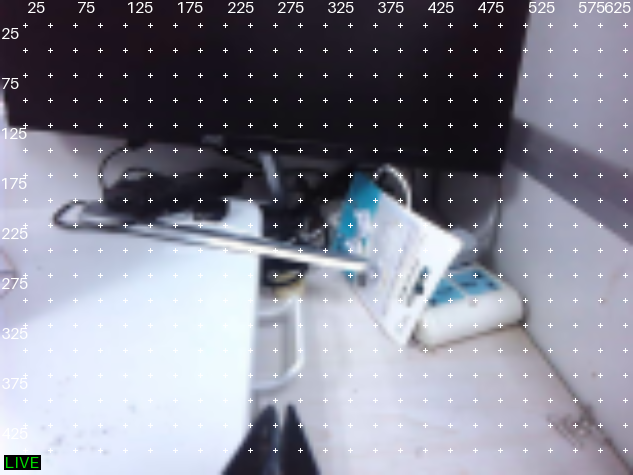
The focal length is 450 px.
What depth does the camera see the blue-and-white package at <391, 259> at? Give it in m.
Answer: The range from the camera to the blue-and-white package at <391, 259> is 0.403m.
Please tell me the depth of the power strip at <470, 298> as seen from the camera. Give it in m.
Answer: Seen from the camera, the power strip at <470, 298> lies at a depth of 0.391m.
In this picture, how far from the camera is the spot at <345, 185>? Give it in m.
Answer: From the viewpoint of this photo, the spot at <345, 185> is 0.553m away.
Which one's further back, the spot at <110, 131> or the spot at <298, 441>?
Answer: Between the spot at <110, 131> and the spot at <298, 441>, the object deeper in the scene is the spot at <110, 131>.
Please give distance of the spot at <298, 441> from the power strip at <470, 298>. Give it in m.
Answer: The distance of the spot at <298, 441> from the power strip at <470, 298> is about 0.336m.
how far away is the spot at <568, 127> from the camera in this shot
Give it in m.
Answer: The camera is separated from the spot at <568, 127> by 0.345m.
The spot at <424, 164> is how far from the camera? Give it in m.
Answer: The spot at <424, 164> lies at roughly 0.405m from the camera.
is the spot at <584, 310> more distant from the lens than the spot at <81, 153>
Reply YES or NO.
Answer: NO
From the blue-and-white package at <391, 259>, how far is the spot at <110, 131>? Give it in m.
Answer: The distance from the blue-and-white package at <391, 259> to the spot at <110, 131> is 0.332m.
